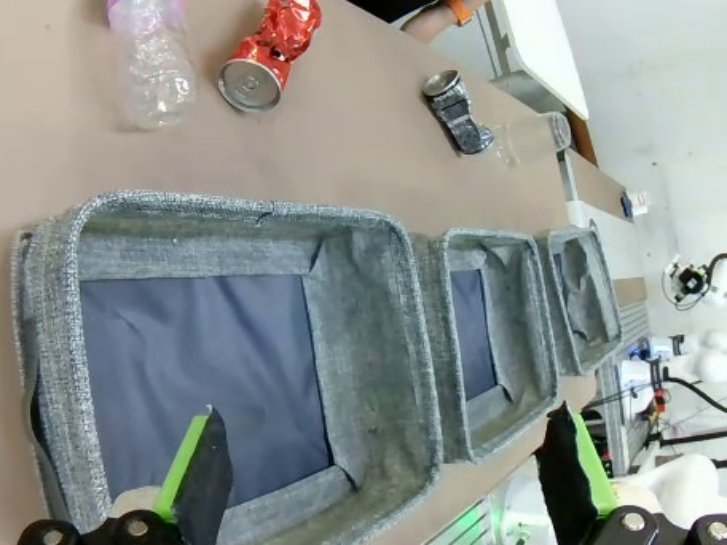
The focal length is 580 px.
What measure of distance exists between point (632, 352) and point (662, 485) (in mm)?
1573

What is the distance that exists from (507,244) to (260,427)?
43.4cm

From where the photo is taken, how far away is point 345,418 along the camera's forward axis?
1.552ft

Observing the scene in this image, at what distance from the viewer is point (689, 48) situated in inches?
119.57

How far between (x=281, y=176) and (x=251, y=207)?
0.16 m

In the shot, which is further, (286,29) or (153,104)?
(286,29)

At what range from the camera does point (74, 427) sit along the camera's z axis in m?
0.22

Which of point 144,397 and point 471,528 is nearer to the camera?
point 144,397

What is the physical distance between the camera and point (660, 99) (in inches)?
128.07

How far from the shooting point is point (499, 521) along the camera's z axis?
38.26 inches

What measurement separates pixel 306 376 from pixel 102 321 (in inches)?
7.18

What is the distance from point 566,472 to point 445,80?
0.66 m

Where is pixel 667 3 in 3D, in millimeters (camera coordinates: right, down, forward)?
(1668, -1468, 2621)

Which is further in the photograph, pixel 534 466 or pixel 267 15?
pixel 534 466

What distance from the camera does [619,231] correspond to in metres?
2.48

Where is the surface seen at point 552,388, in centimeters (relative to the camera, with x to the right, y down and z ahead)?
(24.7, 15.1, 71.9)

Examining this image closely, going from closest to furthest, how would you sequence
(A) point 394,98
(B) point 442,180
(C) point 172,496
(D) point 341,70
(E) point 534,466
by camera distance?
1. (C) point 172,496
2. (D) point 341,70
3. (A) point 394,98
4. (B) point 442,180
5. (E) point 534,466

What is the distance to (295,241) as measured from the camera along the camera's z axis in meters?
0.46

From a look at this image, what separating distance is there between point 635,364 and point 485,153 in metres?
1.60

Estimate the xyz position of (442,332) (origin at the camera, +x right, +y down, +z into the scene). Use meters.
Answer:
(0.069, 0.052, 0.501)

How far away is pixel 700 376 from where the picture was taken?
6.473 ft

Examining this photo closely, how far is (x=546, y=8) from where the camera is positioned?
4.977 feet

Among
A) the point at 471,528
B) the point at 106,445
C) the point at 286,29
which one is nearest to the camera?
the point at 106,445
